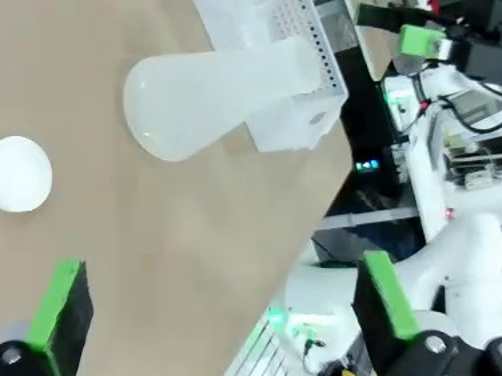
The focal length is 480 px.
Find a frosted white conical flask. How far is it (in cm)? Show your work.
Location: (184, 99)
Edges: (126, 114), (318, 86)
Span in pixels = √((318 − 126)² + (114 − 86)²) = 194 px
Physical span ≈ 17.3 cm
Distance = focal length × physical span / span in pixels = 480 × 17.3 / 194 = 42.8 cm
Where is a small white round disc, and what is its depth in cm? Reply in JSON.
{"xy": [15, 164], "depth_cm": 31.6}
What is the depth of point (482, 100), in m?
2.504
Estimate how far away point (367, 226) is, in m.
2.445
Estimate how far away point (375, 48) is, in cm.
179.4
